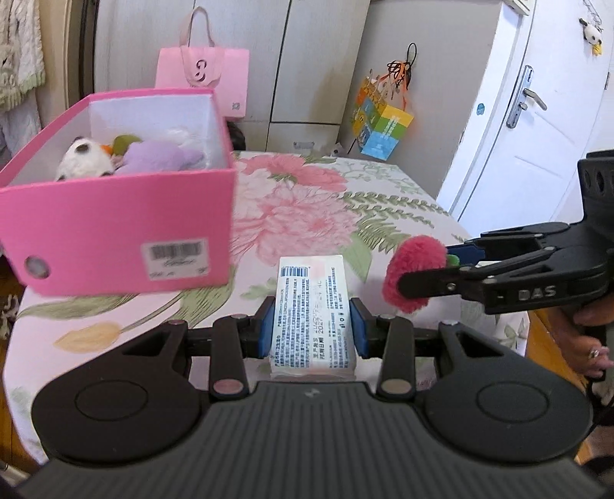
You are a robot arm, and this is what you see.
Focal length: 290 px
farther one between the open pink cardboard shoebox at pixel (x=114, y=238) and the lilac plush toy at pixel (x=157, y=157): the lilac plush toy
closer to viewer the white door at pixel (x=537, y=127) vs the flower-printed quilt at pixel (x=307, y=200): the flower-printed quilt
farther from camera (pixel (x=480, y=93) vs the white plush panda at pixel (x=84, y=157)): pixel (x=480, y=93)
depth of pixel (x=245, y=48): 86 cm
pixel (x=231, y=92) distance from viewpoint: 83 cm
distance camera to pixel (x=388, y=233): 35 cm
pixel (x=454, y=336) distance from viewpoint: 8 cm
